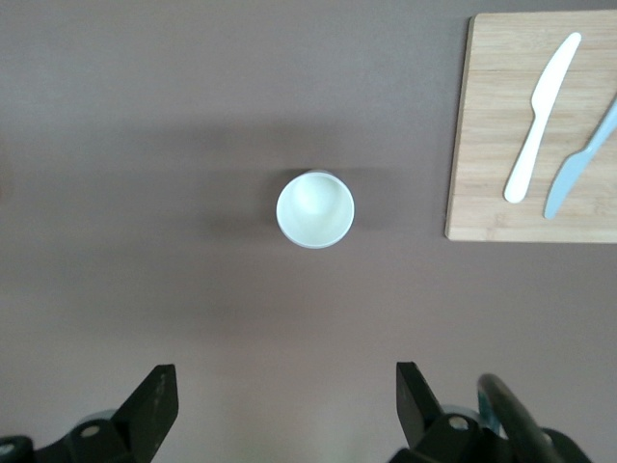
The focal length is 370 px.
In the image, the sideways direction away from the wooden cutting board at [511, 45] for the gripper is left.
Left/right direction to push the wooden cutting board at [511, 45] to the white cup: left.
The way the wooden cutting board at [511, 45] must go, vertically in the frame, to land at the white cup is down.
